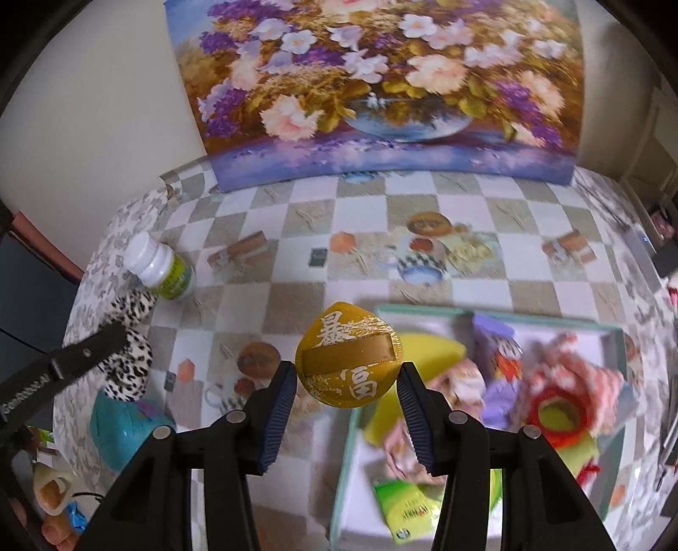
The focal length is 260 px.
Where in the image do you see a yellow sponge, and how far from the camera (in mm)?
[428,352], 198 mm

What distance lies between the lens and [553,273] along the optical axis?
0.764 feet

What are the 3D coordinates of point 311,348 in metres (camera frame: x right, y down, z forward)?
(-0.016, 0.024, 0.125)

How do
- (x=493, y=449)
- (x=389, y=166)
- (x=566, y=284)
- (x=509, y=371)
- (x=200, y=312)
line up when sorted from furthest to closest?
(x=389, y=166) → (x=200, y=312) → (x=566, y=284) → (x=509, y=371) → (x=493, y=449)

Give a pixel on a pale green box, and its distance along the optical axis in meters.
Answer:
(423, 321), 0.228 meters

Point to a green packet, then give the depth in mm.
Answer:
(403, 509), 153 mm

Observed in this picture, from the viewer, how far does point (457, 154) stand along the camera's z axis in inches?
11.68

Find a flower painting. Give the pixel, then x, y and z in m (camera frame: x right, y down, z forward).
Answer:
(381, 85), at (0.047, -0.266, 0.242)

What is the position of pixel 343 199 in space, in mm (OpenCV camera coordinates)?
(0, -131, 327)

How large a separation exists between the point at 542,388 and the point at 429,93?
1.156 feet

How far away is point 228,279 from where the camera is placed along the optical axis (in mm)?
309

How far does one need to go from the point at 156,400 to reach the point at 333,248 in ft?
0.995

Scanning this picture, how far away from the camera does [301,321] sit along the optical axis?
26.7 centimetres

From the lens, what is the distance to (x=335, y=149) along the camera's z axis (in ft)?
1.051

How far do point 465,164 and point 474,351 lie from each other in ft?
0.864

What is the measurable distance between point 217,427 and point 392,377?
7.8cm

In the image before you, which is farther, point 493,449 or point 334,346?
point 334,346

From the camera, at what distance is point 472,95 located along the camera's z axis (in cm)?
22.7

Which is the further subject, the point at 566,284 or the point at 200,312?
the point at 200,312

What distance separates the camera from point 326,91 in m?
0.255

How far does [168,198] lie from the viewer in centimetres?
44.0
